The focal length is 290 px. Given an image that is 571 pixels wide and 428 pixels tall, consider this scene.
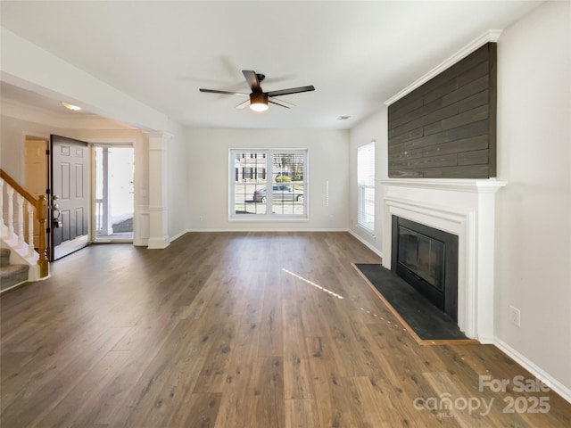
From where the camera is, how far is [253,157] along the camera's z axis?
24.9 feet

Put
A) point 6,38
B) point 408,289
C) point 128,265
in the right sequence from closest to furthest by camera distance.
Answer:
point 6,38 → point 408,289 → point 128,265

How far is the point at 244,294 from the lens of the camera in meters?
3.44

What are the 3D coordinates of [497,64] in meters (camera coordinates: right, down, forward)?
(1.71, -1.21, 2.33)

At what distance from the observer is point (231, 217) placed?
7641 millimetres

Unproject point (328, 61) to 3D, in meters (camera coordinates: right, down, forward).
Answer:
(0.46, -1.62, 3.07)

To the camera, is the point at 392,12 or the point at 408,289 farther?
the point at 408,289

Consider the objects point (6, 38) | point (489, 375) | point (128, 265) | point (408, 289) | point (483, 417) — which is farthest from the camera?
point (128, 265)

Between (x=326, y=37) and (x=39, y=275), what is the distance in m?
4.63

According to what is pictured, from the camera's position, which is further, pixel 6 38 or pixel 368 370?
pixel 6 38

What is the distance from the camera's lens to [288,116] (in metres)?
5.74

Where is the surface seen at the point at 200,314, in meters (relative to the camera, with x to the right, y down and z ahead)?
(-0.87, 1.02, 2.93)

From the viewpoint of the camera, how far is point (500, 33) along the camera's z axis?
2.30 m

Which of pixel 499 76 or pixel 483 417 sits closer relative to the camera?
pixel 483 417

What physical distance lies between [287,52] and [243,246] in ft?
12.9

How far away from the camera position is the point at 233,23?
7.59 feet

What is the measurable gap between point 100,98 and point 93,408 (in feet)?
11.4

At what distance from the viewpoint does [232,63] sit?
3092 mm

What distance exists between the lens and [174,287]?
12.1ft

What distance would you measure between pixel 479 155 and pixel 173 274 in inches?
156

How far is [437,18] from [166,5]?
2.01 m

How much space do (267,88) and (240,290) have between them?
2686mm

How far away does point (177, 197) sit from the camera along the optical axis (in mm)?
6762
